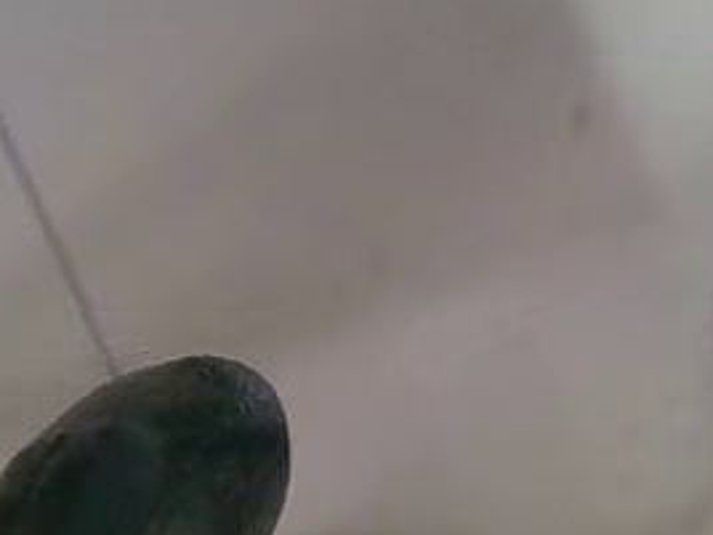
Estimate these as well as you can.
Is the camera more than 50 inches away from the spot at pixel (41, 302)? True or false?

False.

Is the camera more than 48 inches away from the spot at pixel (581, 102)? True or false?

False.

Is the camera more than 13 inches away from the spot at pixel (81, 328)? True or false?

True.

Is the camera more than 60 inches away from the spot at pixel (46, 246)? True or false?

False.

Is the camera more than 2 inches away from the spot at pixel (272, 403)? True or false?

True.

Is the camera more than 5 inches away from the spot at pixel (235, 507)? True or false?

False.

